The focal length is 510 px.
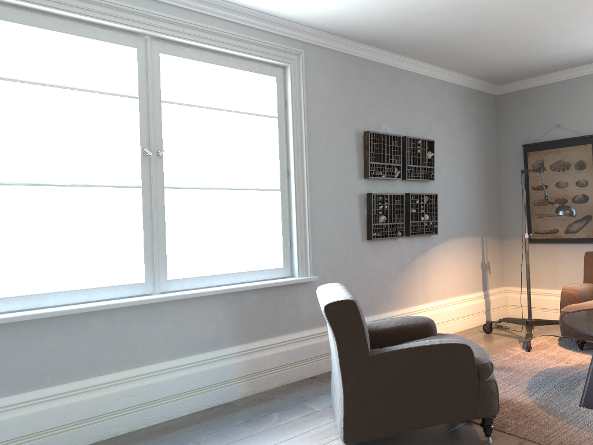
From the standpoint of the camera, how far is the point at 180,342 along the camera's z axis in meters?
3.31

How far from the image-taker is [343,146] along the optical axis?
14.4 ft

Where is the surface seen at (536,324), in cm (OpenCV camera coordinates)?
(225, 99, 481)

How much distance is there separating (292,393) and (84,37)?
266 cm

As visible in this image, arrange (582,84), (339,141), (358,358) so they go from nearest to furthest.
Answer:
(358,358)
(339,141)
(582,84)

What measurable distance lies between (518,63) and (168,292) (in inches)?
164

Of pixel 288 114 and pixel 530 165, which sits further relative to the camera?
pixel 530 165

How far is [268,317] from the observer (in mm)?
3786

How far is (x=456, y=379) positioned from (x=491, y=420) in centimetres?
33

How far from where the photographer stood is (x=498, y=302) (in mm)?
5958

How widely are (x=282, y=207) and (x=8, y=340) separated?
2.03 meters

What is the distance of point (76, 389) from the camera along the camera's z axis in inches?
112

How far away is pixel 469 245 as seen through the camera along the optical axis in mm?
5658

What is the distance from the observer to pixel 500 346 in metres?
4.70

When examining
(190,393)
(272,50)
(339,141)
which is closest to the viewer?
(190,393)

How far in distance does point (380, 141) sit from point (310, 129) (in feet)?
2.66

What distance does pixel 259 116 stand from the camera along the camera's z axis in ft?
12.6

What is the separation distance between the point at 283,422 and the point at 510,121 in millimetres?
4599

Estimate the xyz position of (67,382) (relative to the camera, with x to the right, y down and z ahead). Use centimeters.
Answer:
(-127, 91, 285)

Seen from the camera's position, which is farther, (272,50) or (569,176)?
(569,176)

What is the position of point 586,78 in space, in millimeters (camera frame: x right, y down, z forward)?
(3063, -1485, 5427)

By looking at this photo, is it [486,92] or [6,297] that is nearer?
[6,297]

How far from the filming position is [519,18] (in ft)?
13.2
